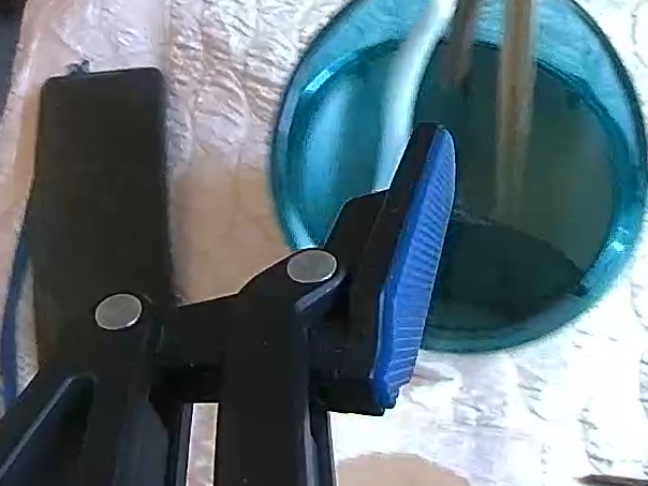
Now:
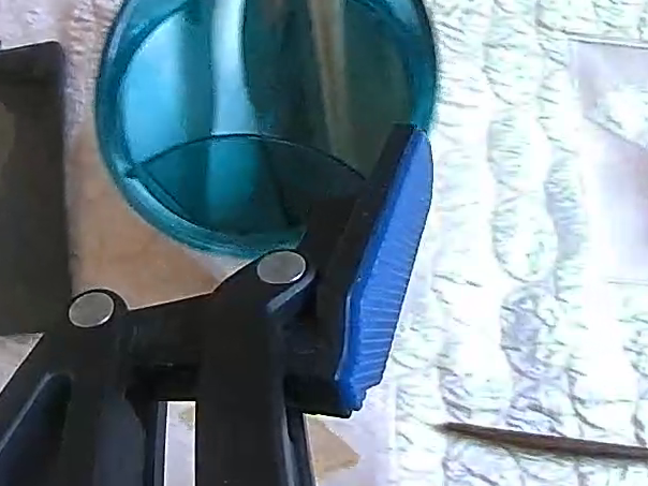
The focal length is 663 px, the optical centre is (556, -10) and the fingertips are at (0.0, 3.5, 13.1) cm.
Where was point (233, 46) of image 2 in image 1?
[406, 105]
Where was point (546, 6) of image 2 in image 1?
out of view
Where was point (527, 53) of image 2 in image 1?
out of view
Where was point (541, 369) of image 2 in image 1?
out of view
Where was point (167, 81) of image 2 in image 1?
[327, 134]
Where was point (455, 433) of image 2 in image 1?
[596, 484]
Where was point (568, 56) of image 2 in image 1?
out of view
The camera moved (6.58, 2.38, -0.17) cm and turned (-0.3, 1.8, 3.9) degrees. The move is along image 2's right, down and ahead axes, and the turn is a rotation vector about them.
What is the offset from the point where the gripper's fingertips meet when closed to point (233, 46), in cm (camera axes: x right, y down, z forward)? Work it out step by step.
Same point in image 1: (406, 105)
Lens distortion: too large to triangulate
Depth ≈ 23.3 cm
Right of the camera ≈ -12.4 cm
Down from the camera ≈ 2.2 cm
From the fingertips = (right, down, depth) - fingertips = (-12.4, 2.2, 23.3) - (0.0, 3.5, 13.1) = (-12.4, -1.3, 10.2) cm
Between the fingers? no
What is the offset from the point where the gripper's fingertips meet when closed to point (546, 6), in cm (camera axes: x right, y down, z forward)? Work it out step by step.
Same point in image 1: out of view, so can't triangulate
Depth ≈ 35.2 cm
Right of the camera = (x - centre x) × depth / focal length = (546 - 556) × 35.2 / 663 = -0.5 cm
Down from the camera = (y - centre y) × depth / focal length = (6 - (-10)) × 35.2 / 663 = 0.8 cm
From the fingertips = (right, down, depth) - fingertips = (-0.5, 0.8, 35.2) - (0.0, 3.5, 13.1) = (-0.5, -2.7, 22.1) cm
Between the fingers? no
